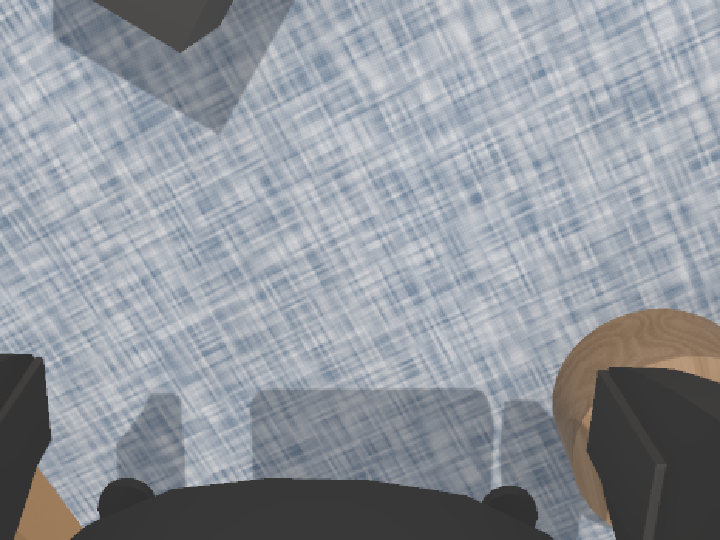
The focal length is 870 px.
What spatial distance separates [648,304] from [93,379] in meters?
0.153

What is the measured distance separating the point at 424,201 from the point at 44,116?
0.098 metres

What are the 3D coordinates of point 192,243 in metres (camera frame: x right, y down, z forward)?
(-0.044, -0.007, 0.226)

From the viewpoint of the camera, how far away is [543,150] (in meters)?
0.216

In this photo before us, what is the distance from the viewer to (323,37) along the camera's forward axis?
20.6cm

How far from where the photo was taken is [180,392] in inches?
9.58

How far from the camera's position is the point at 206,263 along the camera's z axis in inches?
9.00

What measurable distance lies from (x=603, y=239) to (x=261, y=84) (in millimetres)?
95

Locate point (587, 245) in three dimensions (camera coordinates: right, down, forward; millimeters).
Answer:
(58, -6, 225)

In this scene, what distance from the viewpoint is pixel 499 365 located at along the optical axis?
0.782ft

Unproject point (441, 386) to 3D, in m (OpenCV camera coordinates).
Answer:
(0.022, 0.032, 0.241)

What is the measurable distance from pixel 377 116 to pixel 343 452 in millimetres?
98

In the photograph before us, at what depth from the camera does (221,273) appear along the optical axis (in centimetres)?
22.9

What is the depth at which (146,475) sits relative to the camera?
0.834 ft

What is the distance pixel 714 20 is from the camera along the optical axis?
20.3cm

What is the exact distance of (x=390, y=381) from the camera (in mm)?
241
